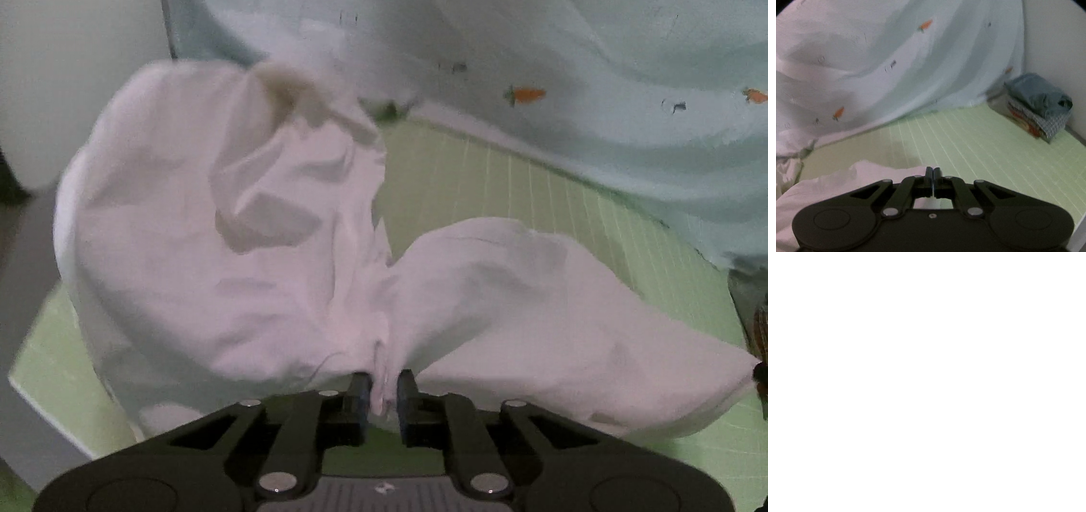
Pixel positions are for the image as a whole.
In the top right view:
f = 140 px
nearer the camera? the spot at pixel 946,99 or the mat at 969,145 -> The mat at 969,145.
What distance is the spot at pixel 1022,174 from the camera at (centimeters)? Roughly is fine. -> 33 centimeters.
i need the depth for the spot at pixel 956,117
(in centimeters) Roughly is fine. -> 60 centimeters.
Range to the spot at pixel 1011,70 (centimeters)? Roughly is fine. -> 64 centimeters.
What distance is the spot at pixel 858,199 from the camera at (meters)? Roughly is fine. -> 0.06 meters.
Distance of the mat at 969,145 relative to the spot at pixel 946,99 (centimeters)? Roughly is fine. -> 30 centimeters.
